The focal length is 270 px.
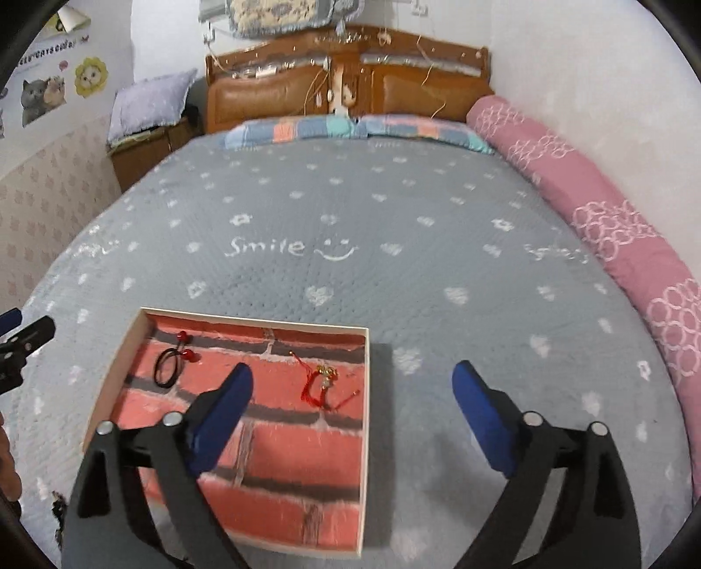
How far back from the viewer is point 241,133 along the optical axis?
3.450 ft

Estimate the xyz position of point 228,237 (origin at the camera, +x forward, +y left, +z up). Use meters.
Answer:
(0.501, 0.250, 0.101)

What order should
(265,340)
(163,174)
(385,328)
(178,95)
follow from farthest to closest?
(178,95) → (163,174) → (385,328) → (265,340)

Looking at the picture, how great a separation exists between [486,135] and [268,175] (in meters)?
1.055

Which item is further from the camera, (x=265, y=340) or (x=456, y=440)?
(x=265, y=340)

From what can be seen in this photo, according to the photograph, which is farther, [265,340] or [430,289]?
[430,289]

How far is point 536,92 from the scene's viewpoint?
806 mm

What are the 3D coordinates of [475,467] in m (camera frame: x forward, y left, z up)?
(0.210, -0.127, -0.184)

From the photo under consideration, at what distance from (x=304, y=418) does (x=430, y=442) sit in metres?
0.134

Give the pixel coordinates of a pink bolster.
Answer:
[614,228]

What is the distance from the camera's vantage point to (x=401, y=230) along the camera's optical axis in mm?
519

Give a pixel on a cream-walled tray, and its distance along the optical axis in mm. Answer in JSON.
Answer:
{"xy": [365, 438], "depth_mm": 216}

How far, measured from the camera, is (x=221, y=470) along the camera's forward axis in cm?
20.4

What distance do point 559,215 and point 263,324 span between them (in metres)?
0.858

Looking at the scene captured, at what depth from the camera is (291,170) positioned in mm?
772

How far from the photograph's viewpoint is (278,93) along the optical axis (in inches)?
48.12

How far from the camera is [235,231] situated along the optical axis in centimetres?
51.6

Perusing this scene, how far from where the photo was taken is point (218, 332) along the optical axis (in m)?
0.325

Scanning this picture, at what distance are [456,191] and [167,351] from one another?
0.749 metres
